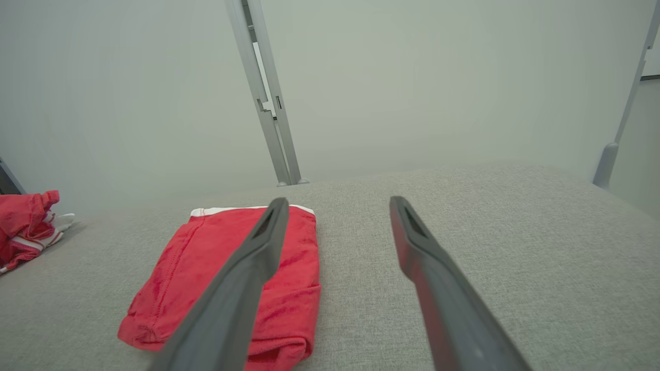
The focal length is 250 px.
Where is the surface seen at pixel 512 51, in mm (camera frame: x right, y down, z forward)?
(456, -329, 617)

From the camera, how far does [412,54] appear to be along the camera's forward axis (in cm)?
63.5

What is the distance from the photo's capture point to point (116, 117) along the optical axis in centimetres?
74.7

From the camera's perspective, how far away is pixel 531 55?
2.031ft

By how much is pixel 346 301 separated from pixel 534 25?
770mm

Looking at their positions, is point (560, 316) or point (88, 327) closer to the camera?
point (560, 316)

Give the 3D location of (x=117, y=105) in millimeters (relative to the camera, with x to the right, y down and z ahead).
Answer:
(-623, -229, 732)

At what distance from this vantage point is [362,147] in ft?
2.471

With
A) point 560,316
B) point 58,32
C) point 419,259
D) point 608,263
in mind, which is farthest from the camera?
point 58,32

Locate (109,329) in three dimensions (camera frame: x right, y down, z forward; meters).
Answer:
(-0.228, 0.151, 0.252)

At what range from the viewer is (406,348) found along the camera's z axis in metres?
0.196

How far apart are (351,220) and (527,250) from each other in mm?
196

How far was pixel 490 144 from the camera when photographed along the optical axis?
726 millimetres

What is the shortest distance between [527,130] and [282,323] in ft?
2.691

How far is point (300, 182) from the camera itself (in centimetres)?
81.3

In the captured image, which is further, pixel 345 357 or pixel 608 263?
pixel 608 263

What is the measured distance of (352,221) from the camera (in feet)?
1.139

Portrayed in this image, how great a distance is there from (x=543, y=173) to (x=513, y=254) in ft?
0.748

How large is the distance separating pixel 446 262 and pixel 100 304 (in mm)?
382

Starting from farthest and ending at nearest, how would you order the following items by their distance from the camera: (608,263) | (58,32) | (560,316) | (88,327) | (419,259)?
(58,32), (88,327), (608,263), (560,316), (419,259)

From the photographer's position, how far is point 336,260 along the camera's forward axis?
0.285 meters

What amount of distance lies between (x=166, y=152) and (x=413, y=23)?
78.8 centimetres

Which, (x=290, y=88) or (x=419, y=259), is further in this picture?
(x=290, y=88)
